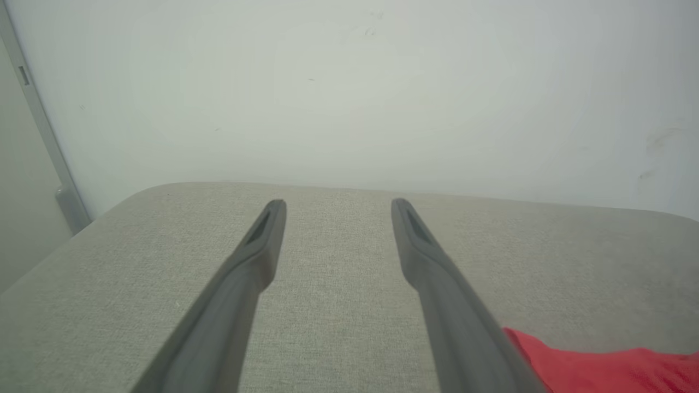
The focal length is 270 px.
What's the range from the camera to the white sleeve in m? not in frame
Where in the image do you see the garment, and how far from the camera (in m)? (600, 370), 0.209 m
